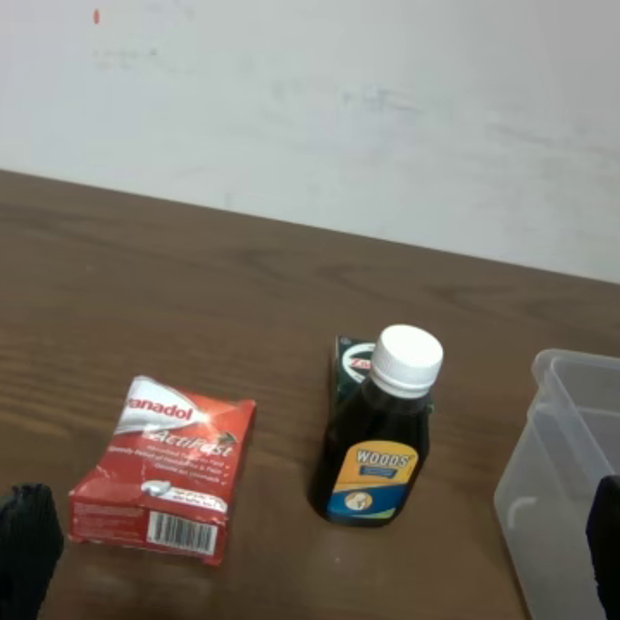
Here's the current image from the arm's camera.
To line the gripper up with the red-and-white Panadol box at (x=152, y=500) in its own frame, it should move 6.9 cm left and 11.0 cm down.
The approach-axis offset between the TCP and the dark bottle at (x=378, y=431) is 13.7 cm.
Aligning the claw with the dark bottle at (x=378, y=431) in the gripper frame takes 3.2 cm right and 9.1 cm down.
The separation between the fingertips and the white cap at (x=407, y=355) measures 15.7 cm.
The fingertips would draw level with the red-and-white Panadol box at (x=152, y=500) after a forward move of 11.3 cm.
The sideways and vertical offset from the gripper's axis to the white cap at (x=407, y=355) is 4.3 cm right and 5.3 cm down.
